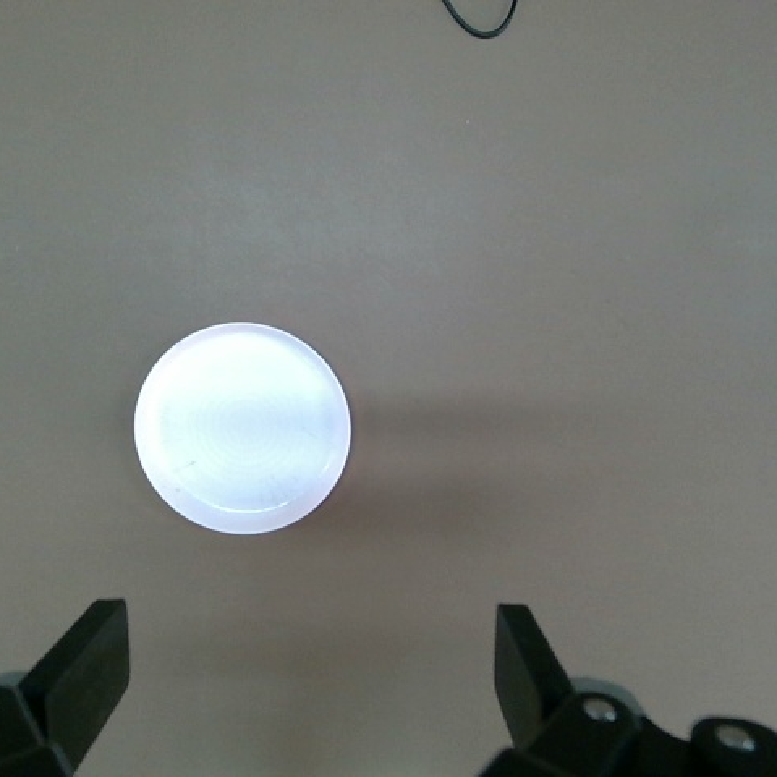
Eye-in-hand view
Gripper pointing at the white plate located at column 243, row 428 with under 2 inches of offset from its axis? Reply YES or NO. NO
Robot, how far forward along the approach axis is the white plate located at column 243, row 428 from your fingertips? about 388 millimeters
